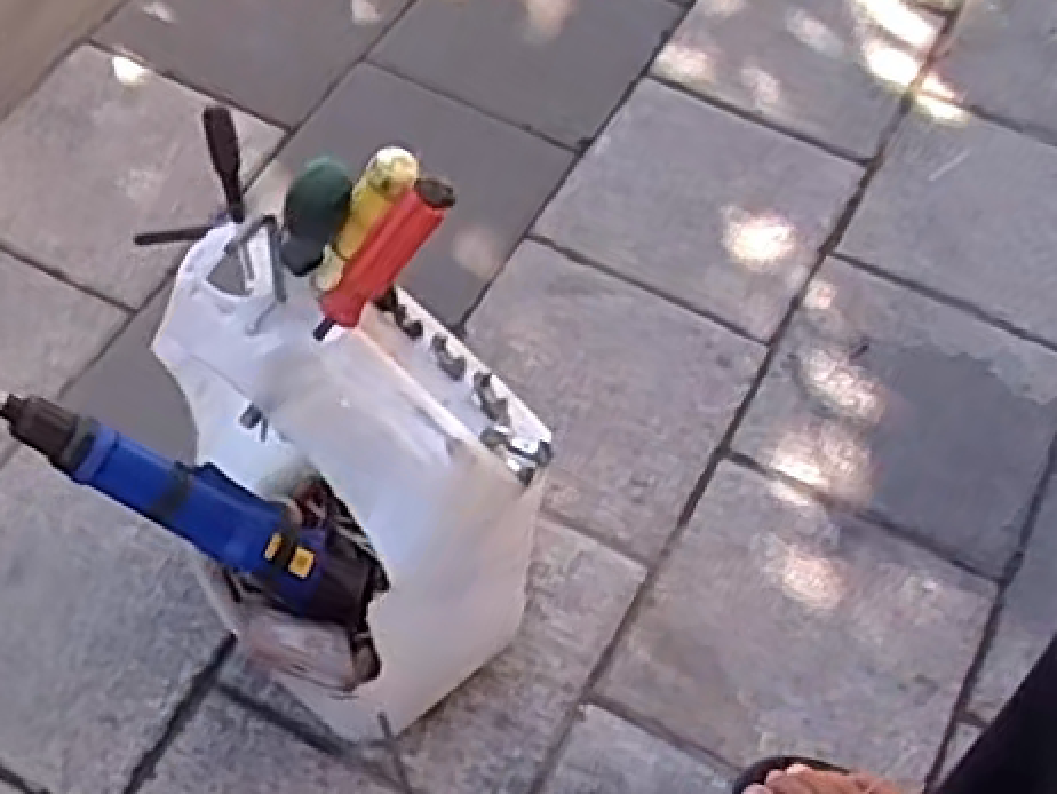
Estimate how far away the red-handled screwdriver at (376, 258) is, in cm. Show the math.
Edge pixels: (441, 180), (321, 339)
Real size across the view ≈ 10.3 cm
Apparent size = √((441 − 321)² + (339 − 180)²) = 199 px
Focal length ≈ 1270 px
Depth = focal length × real size ÷ apparent size = 1270 × 10.3 ÷ 199 = 65.7 cm
